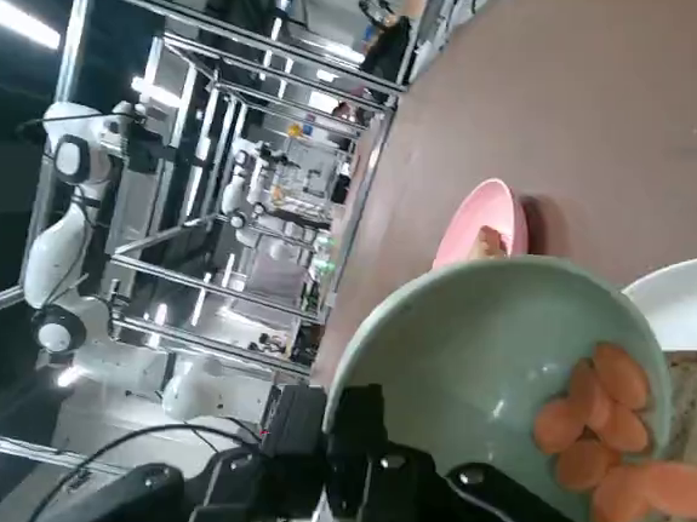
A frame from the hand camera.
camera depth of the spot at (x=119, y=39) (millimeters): 4239
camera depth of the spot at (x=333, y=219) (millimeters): 4061
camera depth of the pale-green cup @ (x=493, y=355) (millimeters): 169
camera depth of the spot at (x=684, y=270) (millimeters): 184
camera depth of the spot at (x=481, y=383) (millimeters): 172
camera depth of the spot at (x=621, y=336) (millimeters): 149
